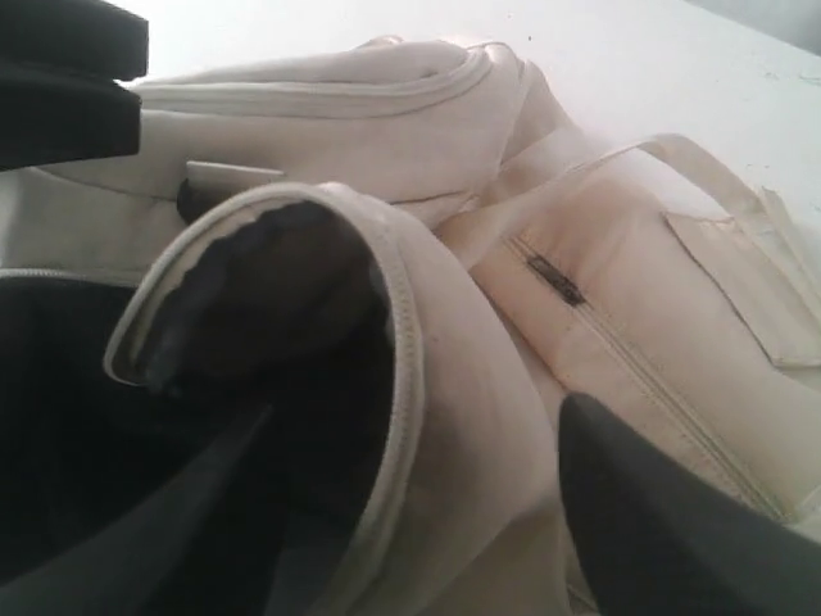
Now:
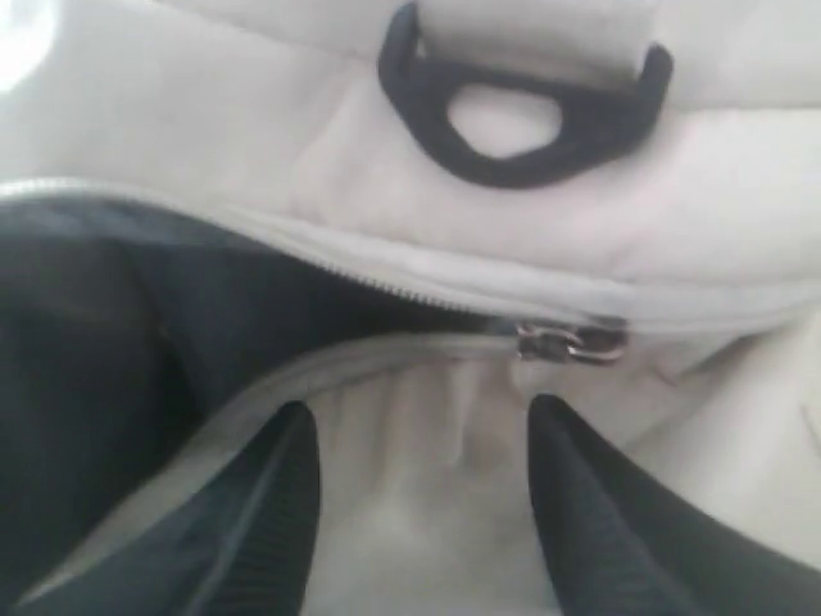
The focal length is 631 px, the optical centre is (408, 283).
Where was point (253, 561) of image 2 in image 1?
on the gripper
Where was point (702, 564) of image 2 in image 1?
on the gripper
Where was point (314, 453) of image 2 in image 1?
on the gripper
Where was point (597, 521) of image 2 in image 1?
on the gripper
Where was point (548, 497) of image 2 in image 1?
on the gripper
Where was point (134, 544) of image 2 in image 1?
on the gripper
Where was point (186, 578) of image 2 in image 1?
on the gripper
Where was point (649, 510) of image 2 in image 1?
on the gripper
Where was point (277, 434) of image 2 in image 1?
on the gripper
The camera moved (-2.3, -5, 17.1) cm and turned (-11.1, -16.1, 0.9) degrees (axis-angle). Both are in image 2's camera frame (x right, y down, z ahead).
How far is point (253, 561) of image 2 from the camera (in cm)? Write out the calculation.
Match in image 1: it moves with the camera, so can't triangulate
Estimated depth ~ 8.1 cm
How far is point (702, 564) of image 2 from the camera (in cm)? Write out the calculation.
Match in image 1: it moves with the camera, so can't triangulate
Estimated depth ~ 6.6 cm
